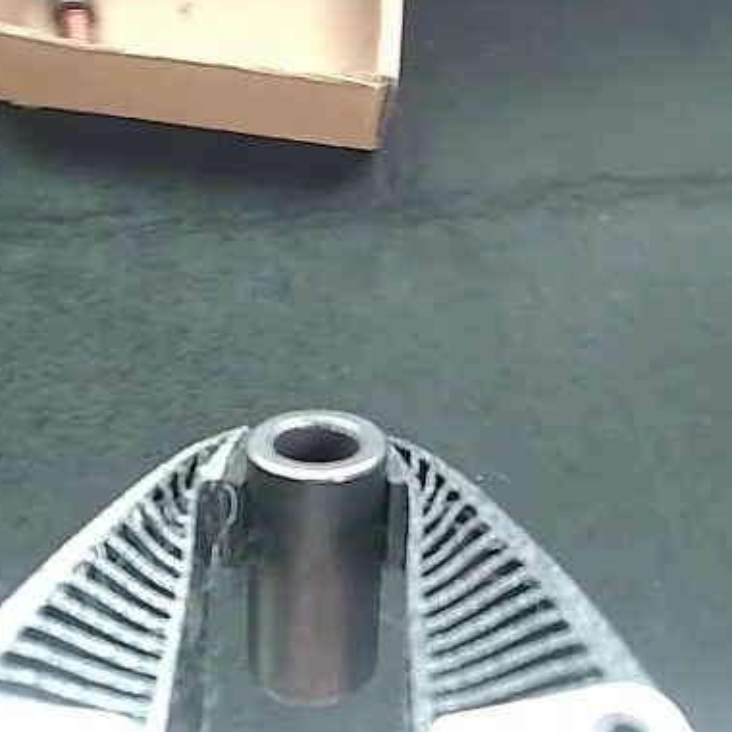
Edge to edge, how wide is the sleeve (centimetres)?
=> 2.0 centimeters.
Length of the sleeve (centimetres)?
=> 4.2 centimeters.
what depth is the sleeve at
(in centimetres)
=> 11.9 centimeters.
